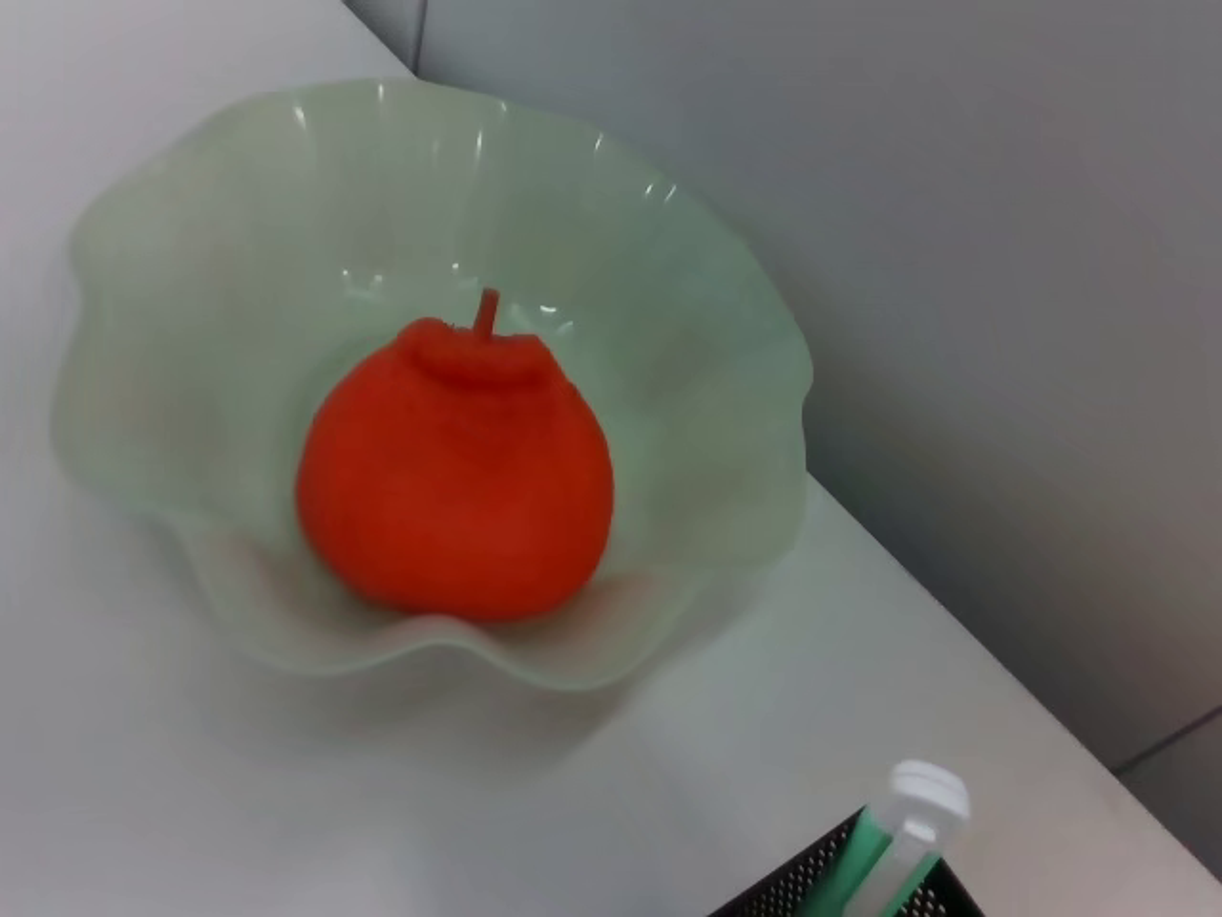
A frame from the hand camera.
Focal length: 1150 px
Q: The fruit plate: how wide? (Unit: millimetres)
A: The fruit plate has a width of 209 millimetres.
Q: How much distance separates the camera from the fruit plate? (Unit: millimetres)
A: The camera sees the fruit plate at a depth of 389 millimetres.
